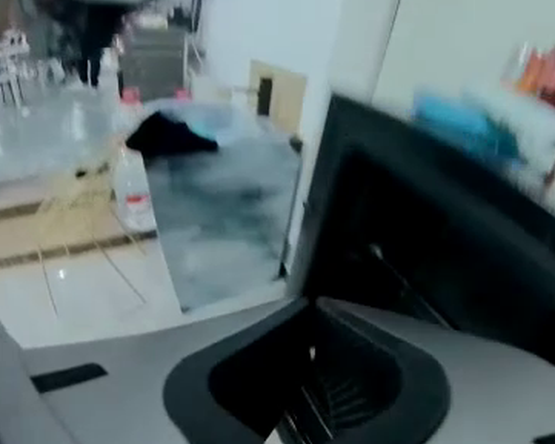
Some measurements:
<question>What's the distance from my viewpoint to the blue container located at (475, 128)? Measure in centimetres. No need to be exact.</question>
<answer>approximately 13 cm</answer>
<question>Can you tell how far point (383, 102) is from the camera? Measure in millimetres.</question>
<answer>approximately 698 mm</answer>
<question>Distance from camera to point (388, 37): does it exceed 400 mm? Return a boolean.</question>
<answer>true</answer>
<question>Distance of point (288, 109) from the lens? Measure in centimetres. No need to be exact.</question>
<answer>approximately 83 cm</answer>
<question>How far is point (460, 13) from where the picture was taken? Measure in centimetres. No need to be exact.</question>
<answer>approximately 36 cm</answer>
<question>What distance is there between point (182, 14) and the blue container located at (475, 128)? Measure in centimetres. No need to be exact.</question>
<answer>approximately 338 cm</answer>
